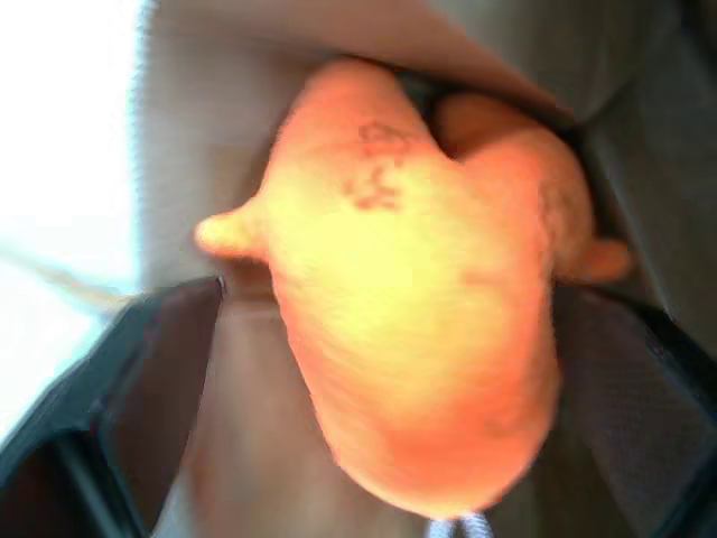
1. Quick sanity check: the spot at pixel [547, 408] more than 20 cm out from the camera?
no
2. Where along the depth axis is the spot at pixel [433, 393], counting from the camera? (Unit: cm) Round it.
~8 cm
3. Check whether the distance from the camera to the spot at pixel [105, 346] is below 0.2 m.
yes
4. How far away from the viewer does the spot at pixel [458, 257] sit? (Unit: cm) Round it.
~8 cm
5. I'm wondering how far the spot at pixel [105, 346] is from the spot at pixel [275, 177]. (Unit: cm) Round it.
~5 cm
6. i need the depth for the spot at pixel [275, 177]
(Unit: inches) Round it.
~4 in
